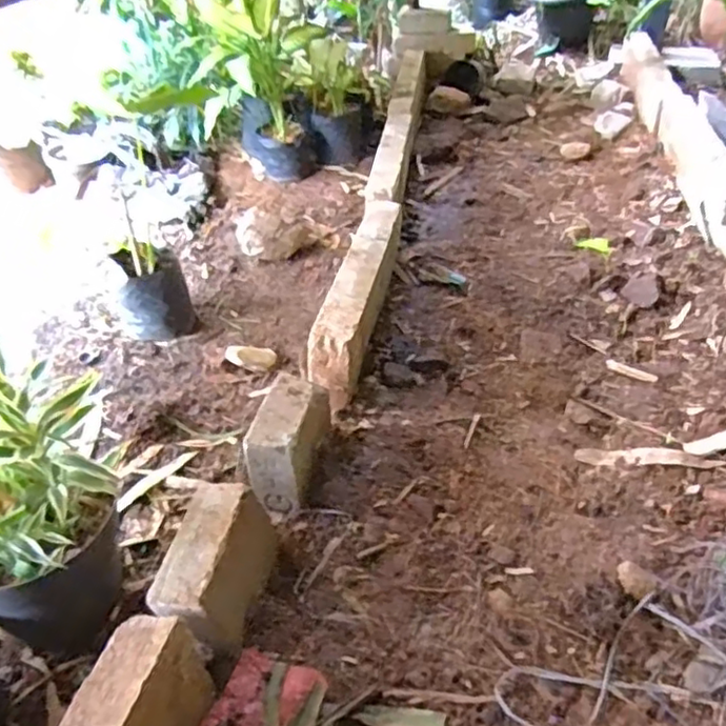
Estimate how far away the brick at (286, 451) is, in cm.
103.5
